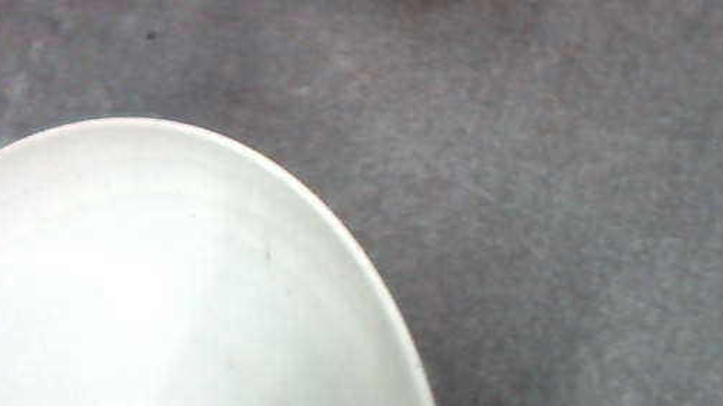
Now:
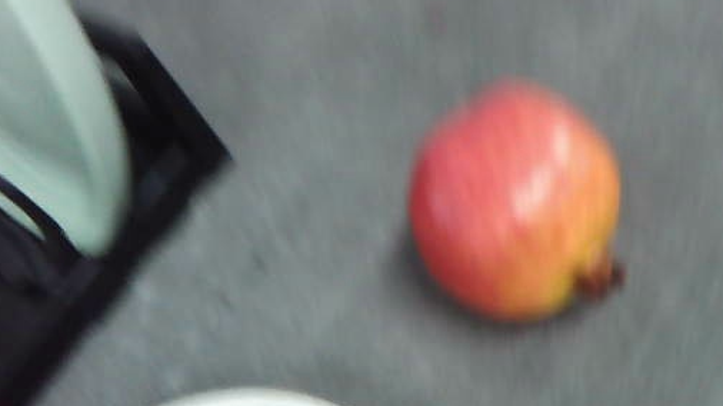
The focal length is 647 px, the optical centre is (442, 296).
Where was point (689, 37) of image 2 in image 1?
out of view
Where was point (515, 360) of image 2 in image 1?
[474, 7]
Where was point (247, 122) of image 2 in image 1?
out of view
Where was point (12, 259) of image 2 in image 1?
out of view
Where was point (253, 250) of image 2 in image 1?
out of view
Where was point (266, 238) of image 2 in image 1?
out of view
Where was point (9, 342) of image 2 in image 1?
out of view
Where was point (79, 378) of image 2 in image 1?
out of view
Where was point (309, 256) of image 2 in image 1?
out of view
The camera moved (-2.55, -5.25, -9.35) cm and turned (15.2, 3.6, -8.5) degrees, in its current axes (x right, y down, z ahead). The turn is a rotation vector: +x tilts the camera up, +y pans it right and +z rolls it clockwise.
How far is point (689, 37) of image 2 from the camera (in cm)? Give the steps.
Same point in image 1: out of view, so can't triangulate
Estimated depth ~ 32.0 cm
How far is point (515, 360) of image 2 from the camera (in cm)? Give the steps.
Same point in image 1: (474, 7)
Lens distortion: small
Corrected for the turn = (474, 7) rotated by (-15.2, -3.6, 8.5) degrees = (459, 199)
Shift in y = 199 - 360 = -161 px
Pixels from centre = 199 - 296 = -97 px
Depth = (focal length * move down - pixels from centre * move ahead) / shift = (647 * (-5.25) - (-97) * (-9.35)) / (-161) = (-3396.75 - 906.95) / (-161) = -4303.7 / (-161) = 26.7 cm
